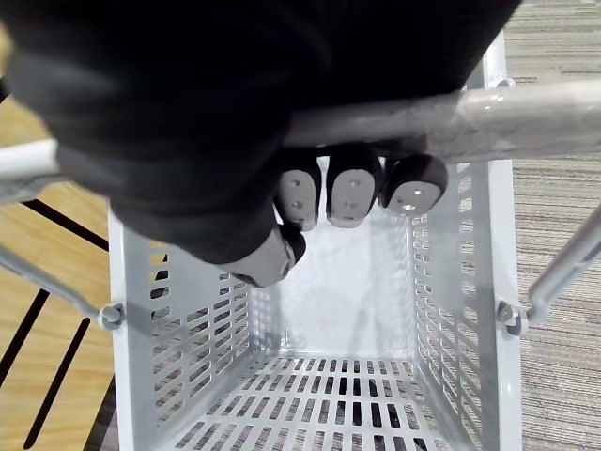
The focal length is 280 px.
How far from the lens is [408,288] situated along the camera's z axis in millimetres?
338

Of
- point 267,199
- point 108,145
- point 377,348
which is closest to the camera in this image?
point 108,145

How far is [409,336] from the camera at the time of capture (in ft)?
1.094

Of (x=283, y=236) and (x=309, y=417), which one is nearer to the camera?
(x=283, y=236)

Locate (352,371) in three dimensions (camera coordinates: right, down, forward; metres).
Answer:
(0.065, 0.147, 0.311)

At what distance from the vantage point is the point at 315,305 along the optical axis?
36.2cm

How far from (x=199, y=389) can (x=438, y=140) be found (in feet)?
0.931

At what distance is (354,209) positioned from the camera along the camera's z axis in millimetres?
93

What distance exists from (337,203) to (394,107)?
0.108 feet

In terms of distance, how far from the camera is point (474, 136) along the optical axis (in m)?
0.066

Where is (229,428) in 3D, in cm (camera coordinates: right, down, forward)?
(-5.3, 16.2, 24.0)

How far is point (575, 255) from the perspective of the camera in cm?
9.1

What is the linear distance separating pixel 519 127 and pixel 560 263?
0.218 feet

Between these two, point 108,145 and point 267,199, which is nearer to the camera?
point 108,145

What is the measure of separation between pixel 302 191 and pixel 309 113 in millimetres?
25

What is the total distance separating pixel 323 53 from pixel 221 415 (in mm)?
293

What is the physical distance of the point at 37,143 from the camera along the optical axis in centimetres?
7.9

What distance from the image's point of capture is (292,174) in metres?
0.079

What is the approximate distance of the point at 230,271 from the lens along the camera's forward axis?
88mm

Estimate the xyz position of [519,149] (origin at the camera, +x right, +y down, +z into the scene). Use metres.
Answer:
(0.056, -0.022, 0.070)

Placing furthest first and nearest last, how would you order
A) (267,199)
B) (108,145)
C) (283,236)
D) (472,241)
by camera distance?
(472,241)
(283,236)
(267,199)
(108,145)

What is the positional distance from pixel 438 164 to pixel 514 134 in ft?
0.054
